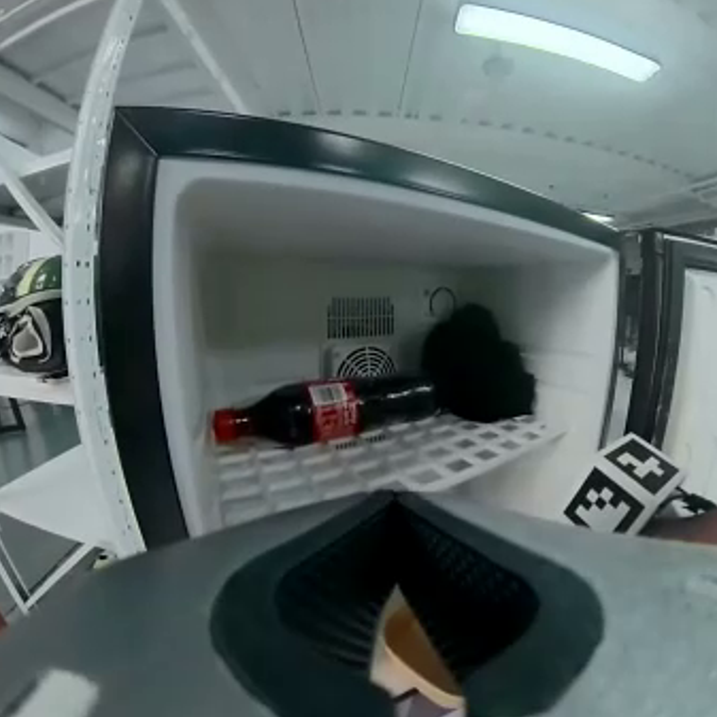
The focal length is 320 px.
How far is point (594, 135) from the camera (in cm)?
253.6
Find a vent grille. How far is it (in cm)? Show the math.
Pixel: (354, 315)
Edge pixels: (327, 319), (393, 316)
Size in the image = sqrt((393 - 327)^2 + (319 - 316)^2) = 66 px
Real size ≈ 8.3 cm
Depth = focal length * real size / size in the image = 320 * 8.3 / 66 = 40.2 cm
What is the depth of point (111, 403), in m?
0.10
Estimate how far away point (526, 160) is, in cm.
329.4
